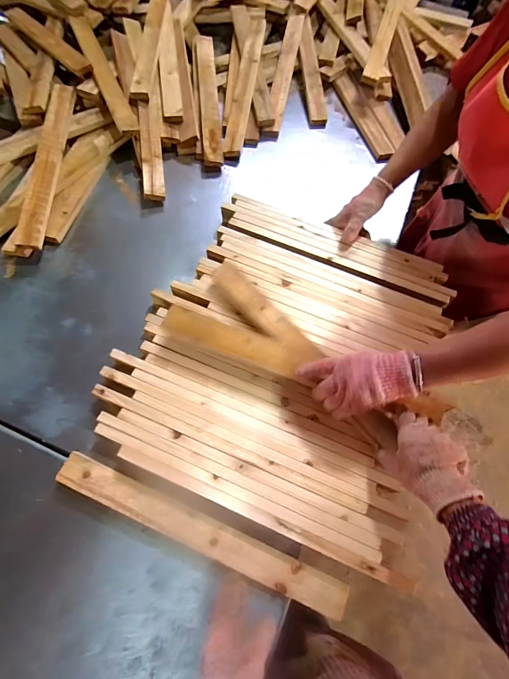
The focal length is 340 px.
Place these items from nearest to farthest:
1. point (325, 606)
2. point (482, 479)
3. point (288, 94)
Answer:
point (325, 606) → point (288, 94) → point (482, 479)

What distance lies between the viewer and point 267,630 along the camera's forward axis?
39.2 centimetres

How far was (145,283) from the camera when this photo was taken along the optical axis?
74.8cm

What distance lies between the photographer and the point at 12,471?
565 millimetres

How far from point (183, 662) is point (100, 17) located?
1.499 metres

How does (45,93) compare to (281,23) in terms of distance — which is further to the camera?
(281,23)

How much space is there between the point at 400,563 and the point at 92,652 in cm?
97.3

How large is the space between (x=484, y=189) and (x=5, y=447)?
88.0cm

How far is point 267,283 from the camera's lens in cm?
69.2

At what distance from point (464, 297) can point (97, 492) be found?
2.686 ft

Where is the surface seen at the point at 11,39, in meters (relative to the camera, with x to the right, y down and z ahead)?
(-0.693, -0.853, 0.972)

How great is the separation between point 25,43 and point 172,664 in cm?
146.0

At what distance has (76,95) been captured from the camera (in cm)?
86.2

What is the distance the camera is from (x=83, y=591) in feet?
1.736

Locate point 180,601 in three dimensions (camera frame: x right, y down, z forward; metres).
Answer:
(-0.112, 0.394, 0.516)

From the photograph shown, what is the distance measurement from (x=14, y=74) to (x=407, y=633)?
193.8 cm

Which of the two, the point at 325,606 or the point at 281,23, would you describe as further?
the point at 281,23

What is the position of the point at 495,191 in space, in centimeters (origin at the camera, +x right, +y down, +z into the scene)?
(35.8, -22.0, 50.9)

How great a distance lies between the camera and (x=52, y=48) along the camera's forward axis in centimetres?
88.9

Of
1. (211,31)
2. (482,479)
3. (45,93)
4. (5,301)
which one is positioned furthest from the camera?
(482,479)

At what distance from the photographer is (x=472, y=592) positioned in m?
0.357

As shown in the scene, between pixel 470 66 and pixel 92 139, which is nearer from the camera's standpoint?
pixel 470 66

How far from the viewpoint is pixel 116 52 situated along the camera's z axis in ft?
2.984
